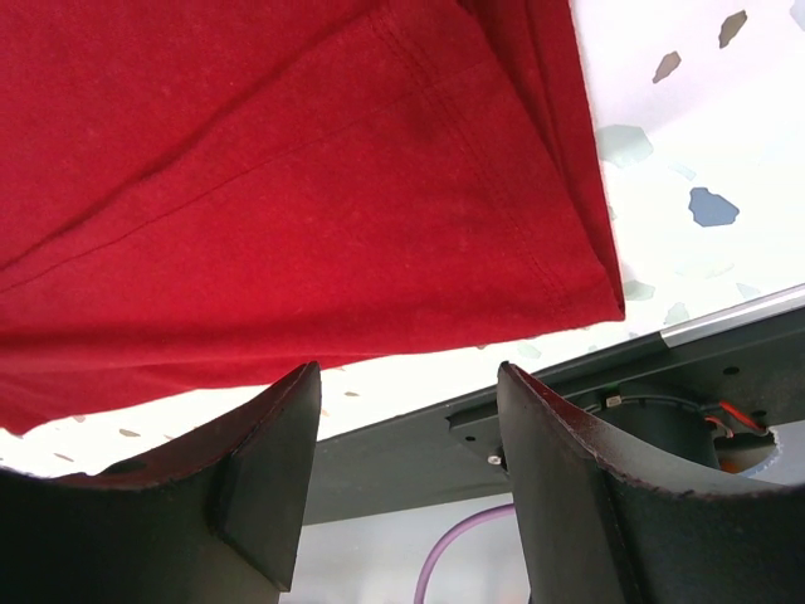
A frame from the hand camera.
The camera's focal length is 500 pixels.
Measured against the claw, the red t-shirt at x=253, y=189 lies left.
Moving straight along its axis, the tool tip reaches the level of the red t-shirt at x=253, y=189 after 7.5 centimeters.
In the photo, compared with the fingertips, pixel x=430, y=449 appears lower.
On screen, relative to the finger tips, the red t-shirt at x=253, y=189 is higher.
